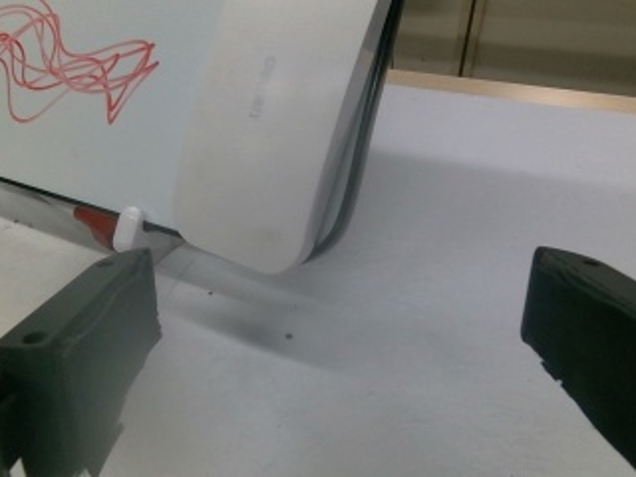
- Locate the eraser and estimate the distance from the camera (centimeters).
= (279, 128), 15.4cm
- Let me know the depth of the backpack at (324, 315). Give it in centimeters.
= backpack not visible
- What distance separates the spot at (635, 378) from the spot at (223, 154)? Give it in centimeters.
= 13.6
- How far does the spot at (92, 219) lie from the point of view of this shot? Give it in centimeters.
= 23.4
